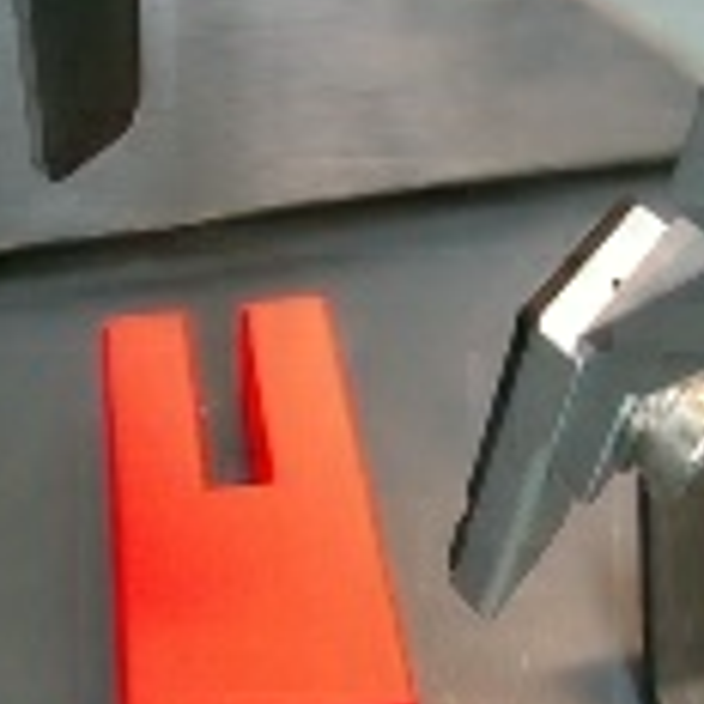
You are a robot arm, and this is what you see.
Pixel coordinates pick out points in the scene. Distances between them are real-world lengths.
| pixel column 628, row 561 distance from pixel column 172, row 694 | 12.9 cm |
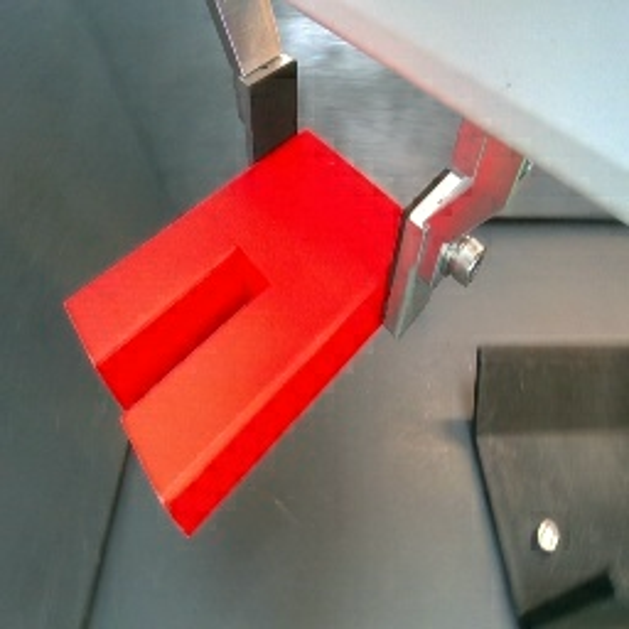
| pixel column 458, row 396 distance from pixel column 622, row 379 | 9.3 cm |
